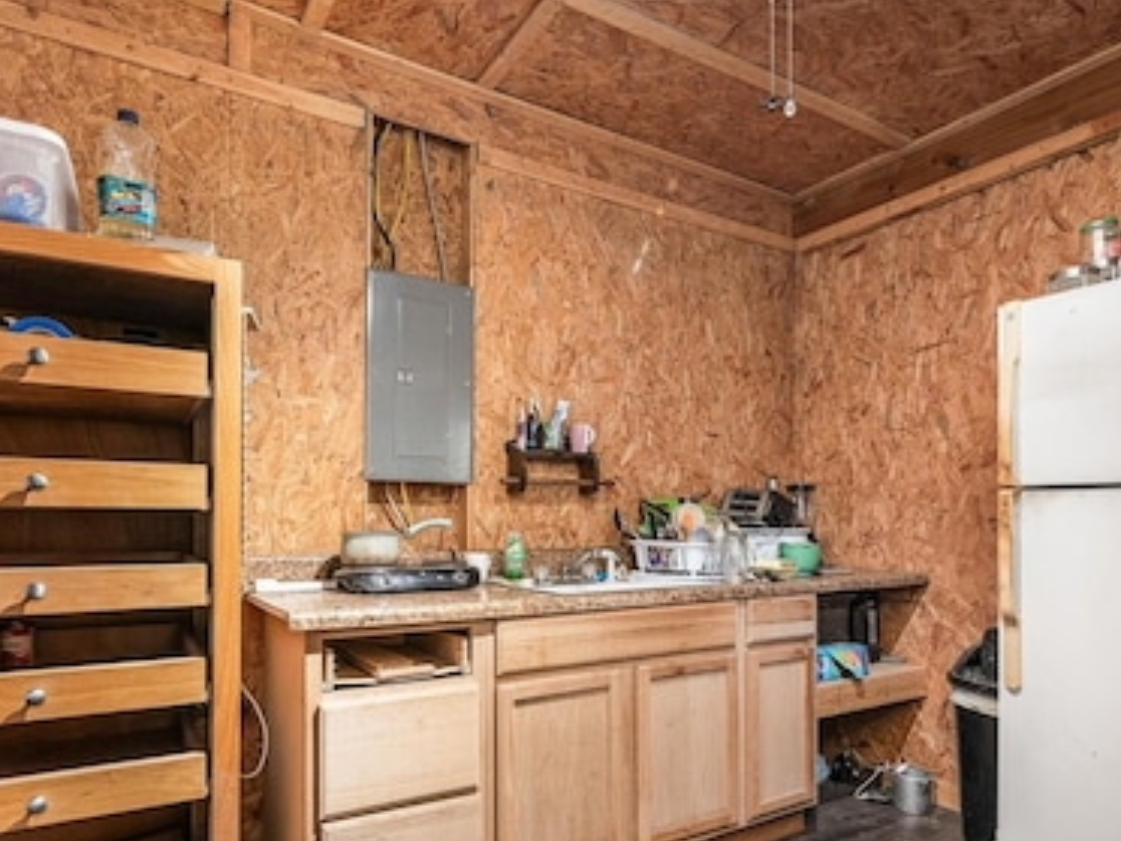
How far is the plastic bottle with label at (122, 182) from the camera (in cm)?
146.2
